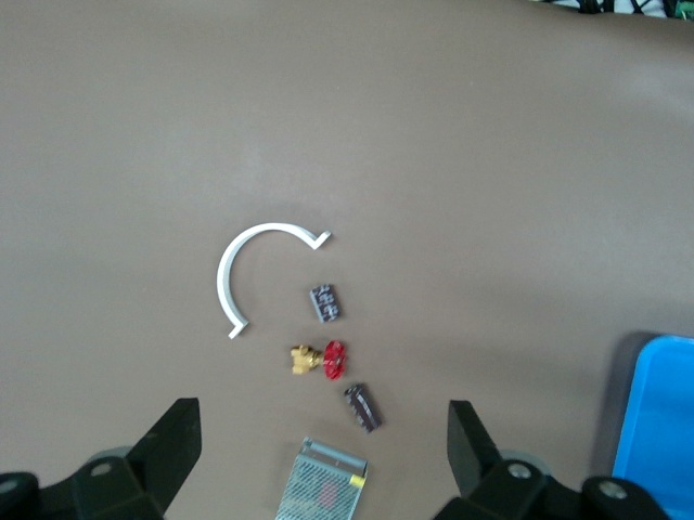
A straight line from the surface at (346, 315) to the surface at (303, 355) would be 8 centimeters long.
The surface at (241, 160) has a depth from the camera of 59 centimeters.
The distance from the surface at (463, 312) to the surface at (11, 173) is 70 centimeters.
